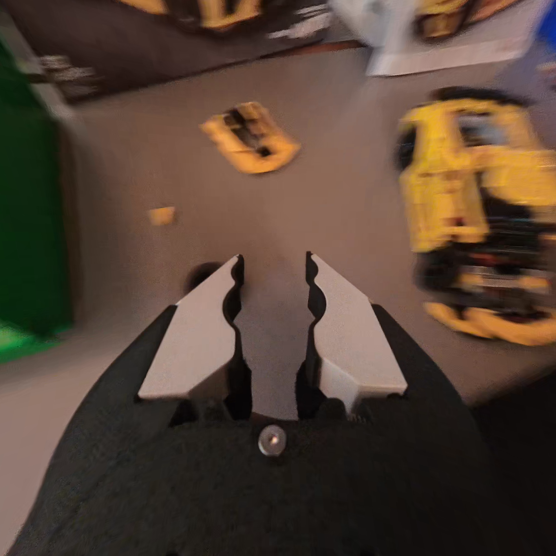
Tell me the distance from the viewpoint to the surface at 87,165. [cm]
25.2 centimetres, roughly.
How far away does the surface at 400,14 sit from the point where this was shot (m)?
About 0.298 metres from the camera.
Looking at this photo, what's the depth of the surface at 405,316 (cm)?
It's about 22.8 centimetres away.
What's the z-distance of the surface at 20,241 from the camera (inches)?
It's 6.5 inches away.
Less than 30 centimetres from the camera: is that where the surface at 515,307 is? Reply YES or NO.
YES
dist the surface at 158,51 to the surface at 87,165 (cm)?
Just about 16.7 centimetres.
